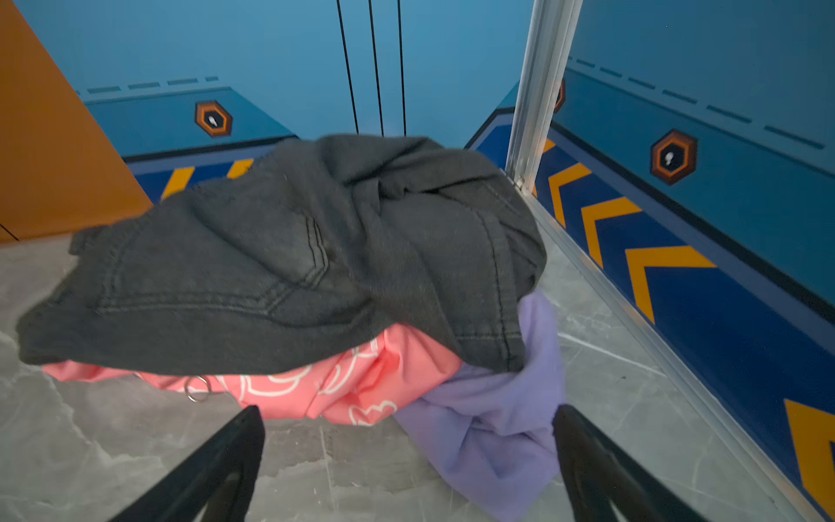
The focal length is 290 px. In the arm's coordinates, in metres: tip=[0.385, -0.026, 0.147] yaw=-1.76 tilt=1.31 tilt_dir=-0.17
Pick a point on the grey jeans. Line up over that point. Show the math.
Grey jeans: pixel (271, 252)
Where the gripper would land: (416, 509)
Offset right in the image: about -0.094 m
Offset up in the image: about 0.115 m
Image right, in the arm's axes = (cos(yaw), sin(yaw)) = (cos(-1.76), sin(-1.76)) = (-0.188, -0.982)
Image up, in the arm's axes = (-sin(yaw), cos(yaw)) = (0.982, -0.188)
Move = offset right * image right + offset up * image up = -0.094 * (-0.188, -0.982) + 0.115 * (0.982, -0.188) = (0.131, 0.071) m
Target = tip + move = (0.385, -0.026) + (0.131, 0.071) = (0.516, 0.045) m
Distance to move = sqrt(0.131^2 + 0.071^2) = 0.149 m
Lined up already (within 0.02 m)? 0.149 >= 0.02, so no
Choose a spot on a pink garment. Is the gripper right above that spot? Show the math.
Pink garment: pixel (361, 384)
Where the gripper would land: (416, 509)
Offset right in the image: about -0.034 m
Offset up in the image: about 0.054 m
Image right, in the arm's axes = (cos(yaw), sin(yaw)) = (cos(-1.76), sin(-1.76)) = (-0.188, -0.982)
Image up, in the arm's axes = (-sin(yaw), cos(yaw)) = (0.982, -0.188)
Move = offset right * image right + offset up * image up = -0.034 * (-0.188, -0.982) + 0.054 * (0.982, -0.188) = (0.059, 0.023) m
Target = tip + move = (0.385, -0.026) + (0.059, 0.023) = (0.444, -0.003) m
Distance to move = sqrt(0.059^2 + 0.023^2) = 0.063 m
Lined up (within 0.02 m)? 0.063 >= 0.02, so no
